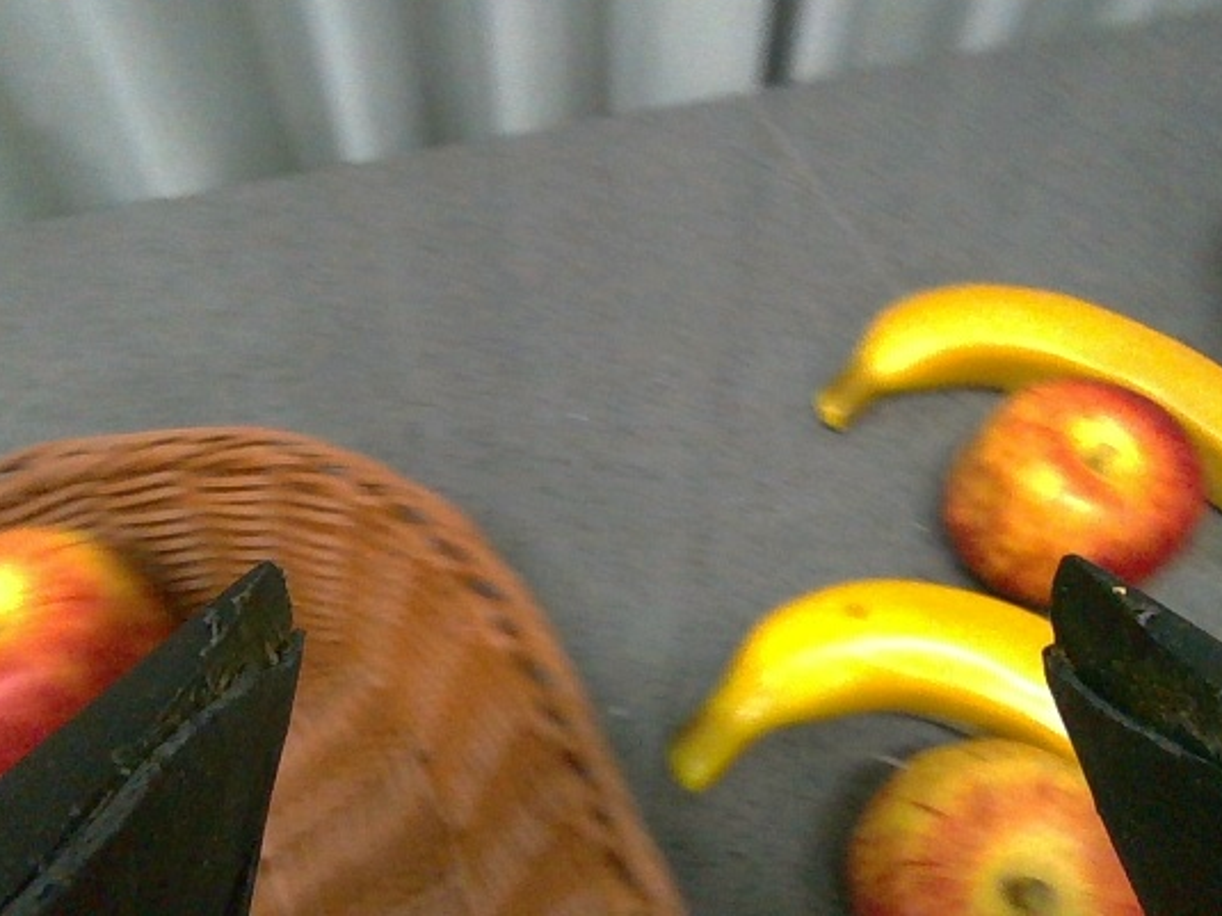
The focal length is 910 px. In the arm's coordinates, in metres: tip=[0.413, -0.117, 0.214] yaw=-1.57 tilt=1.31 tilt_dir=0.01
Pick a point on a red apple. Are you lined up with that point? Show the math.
Red apple: at (985, 825)
Going straight down, the gripper lands at: (616, 905)
Error right in the image ~ 0.084 m
Error up in the image ~ 0.018 m
Image right, in the arm's axes = (cos(yaw), sin(yaw)) = (cos(-1.57), sin(-1.57)) = (0.001, -1.000)
Image up, in the arm's axes = (-sin(yaw), cos(yaw)) = (1.000, 0.001)
Move = error right * image right + error up * image up = 0.084 * (0.001, -1.000) + 0.018 * (1.000, 0.001) = (0.018, -0.084) m
Target = tip + move = (0.413, -0.117) + (0.018, -0.084) = (0.431, -0.201) m
Length of the move = sqrt(0.018**2 + (-0.084)**2) = 0.086 m
Lined up (within 0.02 m)? 0.086 >= 0.02, so no
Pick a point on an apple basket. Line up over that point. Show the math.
Apple basket: at (451, 784)
Going straight down, the gripper lands at: (616, 905)
Error right in the image ~ -0.043 m
Error up in the image ~ 0.040 m
Image right, in the arm's axes = (cos(yaw), sin(yaw)) = (cos(-1.57), sin(-1.57)) = (0.001, -1.000)
Image up, in the arm's axes = (-sin(yaw), cos(yaw)) = (1.000, 0.001)
Move = error right * image right + error up * image up = -0.043 * (0.001, -1.000) + 0.040 * (1.000, 0.001) = (0.040, 0.043) m
Target = tip + move = (0.413, -0.117) + (0.040, 0.043) = (0.453, -0.074) m
Length of the move = sqrt(0.040**2 + 0.043**2) = 0.059 m
Lined up before moving (within 0.02 m)? 0.059 >= 0.02, so no
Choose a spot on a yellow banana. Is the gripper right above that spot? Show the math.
Yellow banana: at (949, 654)
Going straight down, the gripper lands at: (616, 905)
Error right in the image ~ 0.098 m
Error up in the image ~ 0.073 m
Image right, in the arm's axes = (cos(yaw), sin(yaw)) = (cos(-1.57), sin(-1.57)) = (0.001, -1.000)
Image up, in the arm's axes = (-sin(yaw), cos(yaw)) = (1.000, 0.001)
Move = error right * image right + error up * image up = 0.098 * (0.001, -1.000) + 0.073 * (1.000, 0.001) = (0.073, -0.098) m
Target = tip + move = (0.413, -0.117) + (0.073, -0.098) = (0.486, -0.215) m
Length of the move = sqrt(0.073**2 + (-0.098)**2) = 0.122 m
Lined up (within 0.02 m)? 0.122 >= 0.02, so no
